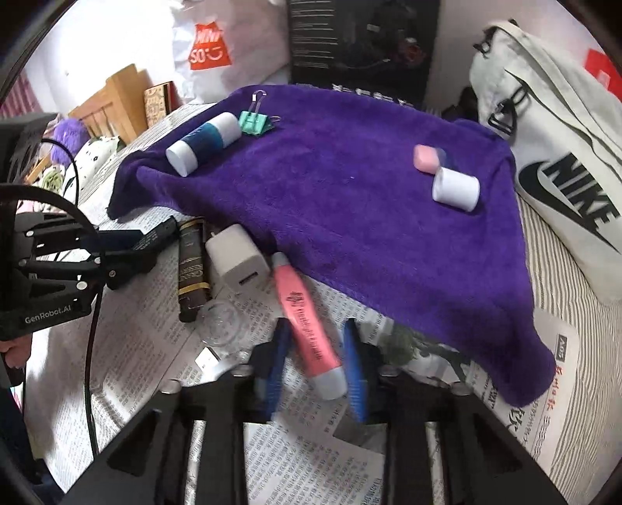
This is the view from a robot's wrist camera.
pixel (379, 435) depth from viewpoint	3.8 in
pixel (486, 183) to pixel (281, 316) depth separation	1.7 in
pixel (281, 169) camera distance	7.6 in
camera depth of pixel (185, 335)	4.9 in
